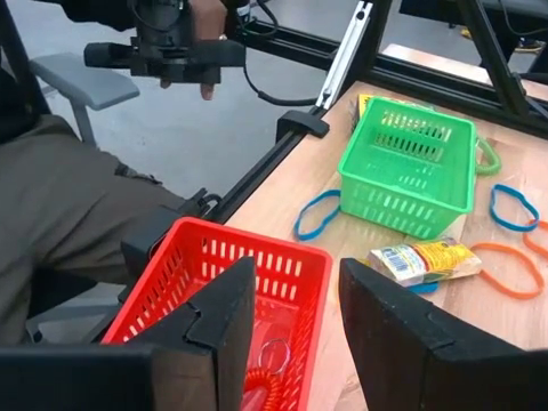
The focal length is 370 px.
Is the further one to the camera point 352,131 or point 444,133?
point 352,131

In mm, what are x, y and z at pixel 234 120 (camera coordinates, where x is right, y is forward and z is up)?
(-210, 1971, 452)

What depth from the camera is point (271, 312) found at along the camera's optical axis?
27.9cm

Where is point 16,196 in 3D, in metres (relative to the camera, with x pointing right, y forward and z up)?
(-0.397, 0.560, 0.013)

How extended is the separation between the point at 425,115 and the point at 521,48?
553 millimetres

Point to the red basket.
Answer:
(207,280)

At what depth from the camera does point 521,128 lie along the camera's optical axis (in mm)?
493

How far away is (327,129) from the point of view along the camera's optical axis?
17.93 inches

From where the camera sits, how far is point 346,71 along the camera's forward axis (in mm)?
508

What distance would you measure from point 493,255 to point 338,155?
0.186 metres

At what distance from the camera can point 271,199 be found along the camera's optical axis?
1.209ft

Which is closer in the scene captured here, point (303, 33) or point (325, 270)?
point (325, 270)

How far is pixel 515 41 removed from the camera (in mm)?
725

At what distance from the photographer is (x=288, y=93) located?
81.65 inches

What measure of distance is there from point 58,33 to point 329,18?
2.084 m

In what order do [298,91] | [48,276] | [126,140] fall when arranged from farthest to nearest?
1. [298,91]
2. [126,140]
3. [48,276]

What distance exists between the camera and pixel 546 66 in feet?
2.480

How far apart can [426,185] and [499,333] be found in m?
0.170
